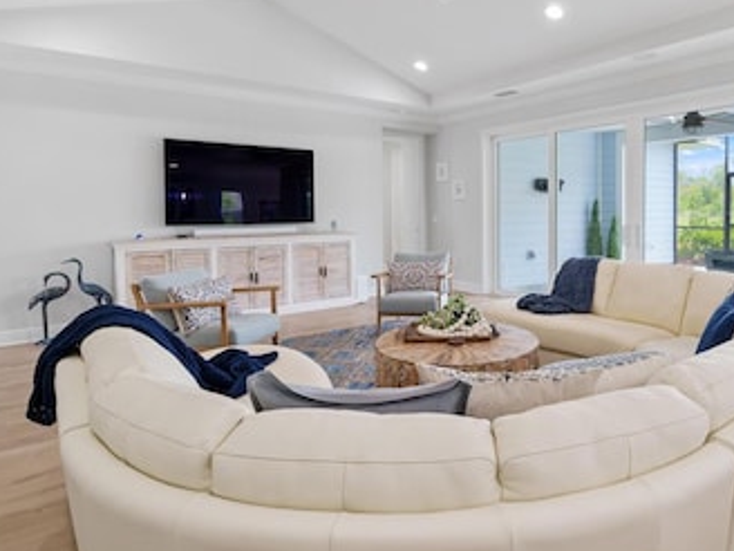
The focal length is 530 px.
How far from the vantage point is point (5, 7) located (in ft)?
16.2

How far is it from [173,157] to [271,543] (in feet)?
18.9

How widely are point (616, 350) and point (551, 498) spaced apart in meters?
2.48

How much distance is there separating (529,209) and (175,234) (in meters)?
4.13

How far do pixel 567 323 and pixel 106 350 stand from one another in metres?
2.77

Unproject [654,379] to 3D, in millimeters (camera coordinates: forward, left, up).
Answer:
(1279, -757, -274)

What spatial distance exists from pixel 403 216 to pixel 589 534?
7452mm

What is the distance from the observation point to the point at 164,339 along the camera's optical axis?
2379 millimetres

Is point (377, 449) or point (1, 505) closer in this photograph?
point (377, 449)

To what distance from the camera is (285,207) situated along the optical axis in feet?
22.5

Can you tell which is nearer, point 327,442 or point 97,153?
point 327,442

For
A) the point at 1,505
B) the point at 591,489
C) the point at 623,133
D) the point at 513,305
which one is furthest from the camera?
the point at 623,133

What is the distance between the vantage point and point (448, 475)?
99 cm

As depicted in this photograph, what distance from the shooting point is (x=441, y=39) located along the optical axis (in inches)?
214

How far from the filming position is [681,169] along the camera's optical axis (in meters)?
4.67

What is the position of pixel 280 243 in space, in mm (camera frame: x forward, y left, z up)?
(6466, 863, 401)

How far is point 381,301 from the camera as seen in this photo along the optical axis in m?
4.95

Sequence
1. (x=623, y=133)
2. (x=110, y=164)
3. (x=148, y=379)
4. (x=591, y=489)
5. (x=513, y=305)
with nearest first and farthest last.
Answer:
(x=591, y=489) → (x=148, y=379) → (x=513, y=305) → (x=623, y=133) → (x=110, y=164)

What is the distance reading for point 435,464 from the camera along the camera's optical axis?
0.99 m

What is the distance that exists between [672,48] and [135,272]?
543 cm

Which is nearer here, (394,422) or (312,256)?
(394,422)

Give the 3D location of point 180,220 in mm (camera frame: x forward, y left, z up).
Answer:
(6328, 1867, 628)

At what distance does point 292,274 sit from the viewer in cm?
662
